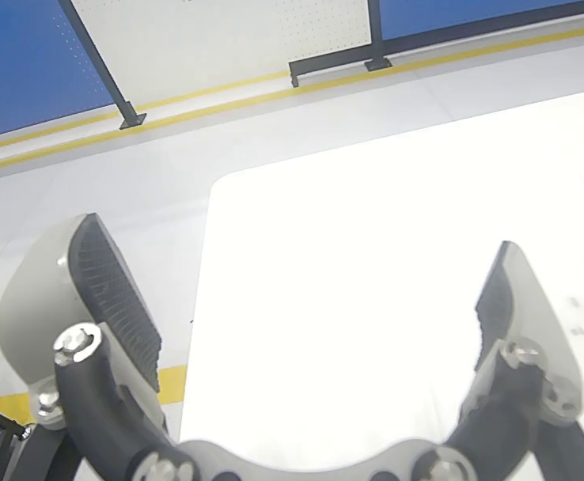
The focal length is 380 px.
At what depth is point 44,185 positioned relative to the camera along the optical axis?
1953 mm

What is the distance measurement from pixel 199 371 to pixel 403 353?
0.552 feet

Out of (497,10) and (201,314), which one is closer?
(201,314)

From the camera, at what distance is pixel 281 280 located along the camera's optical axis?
0.367m

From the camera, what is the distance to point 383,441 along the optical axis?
251mm

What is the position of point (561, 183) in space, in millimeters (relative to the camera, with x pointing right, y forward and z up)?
(281, 368, 59)

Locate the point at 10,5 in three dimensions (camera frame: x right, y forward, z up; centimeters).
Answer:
(-138.2, 180.2, 114.6)

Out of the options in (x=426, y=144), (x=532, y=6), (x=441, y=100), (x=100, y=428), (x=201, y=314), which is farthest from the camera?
(x=532, y=6)

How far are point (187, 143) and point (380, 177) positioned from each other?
1.662 metres

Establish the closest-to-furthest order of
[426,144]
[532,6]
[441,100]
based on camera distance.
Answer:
[426,144], [441,100], [532,6]

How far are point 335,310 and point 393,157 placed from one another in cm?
23.3

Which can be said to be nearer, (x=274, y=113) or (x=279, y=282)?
(x=279, y=282)

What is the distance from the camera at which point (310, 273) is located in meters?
0.365

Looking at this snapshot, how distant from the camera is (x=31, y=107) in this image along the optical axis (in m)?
2.183

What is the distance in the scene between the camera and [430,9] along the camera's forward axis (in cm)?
187.9

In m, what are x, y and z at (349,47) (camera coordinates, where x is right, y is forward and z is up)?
(0.316, 2.028, 1.069)

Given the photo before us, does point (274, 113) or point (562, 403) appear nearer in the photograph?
point (562, 403)

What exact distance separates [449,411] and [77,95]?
2.492 meters

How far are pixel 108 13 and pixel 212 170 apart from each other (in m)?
1.018

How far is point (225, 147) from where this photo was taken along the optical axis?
1.830 meters

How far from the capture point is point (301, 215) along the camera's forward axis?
1.398 ft

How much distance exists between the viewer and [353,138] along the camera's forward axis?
1.643 metres

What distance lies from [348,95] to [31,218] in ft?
5.335
